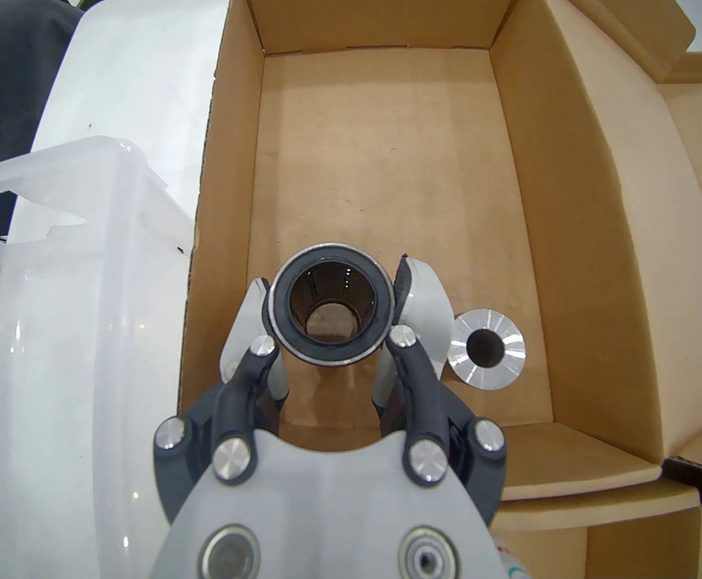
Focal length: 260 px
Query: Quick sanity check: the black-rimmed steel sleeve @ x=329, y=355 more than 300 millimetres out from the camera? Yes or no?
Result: no
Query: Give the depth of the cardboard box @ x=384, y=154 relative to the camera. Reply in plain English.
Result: 203 millimetres or so.
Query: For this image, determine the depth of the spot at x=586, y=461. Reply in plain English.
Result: 109 millimetres or so.
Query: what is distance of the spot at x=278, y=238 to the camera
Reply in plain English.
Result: Maybe 193 millimetres.
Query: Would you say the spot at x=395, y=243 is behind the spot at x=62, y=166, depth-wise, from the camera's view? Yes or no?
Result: yes
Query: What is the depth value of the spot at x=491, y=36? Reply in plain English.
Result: I'd say 209 millimetres.
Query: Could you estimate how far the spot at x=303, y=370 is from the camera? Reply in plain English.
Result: About 173 millimetres from the camera.
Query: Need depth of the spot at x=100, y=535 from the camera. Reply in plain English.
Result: The spot at x=100, y=535 sits about 73 millimetres away.
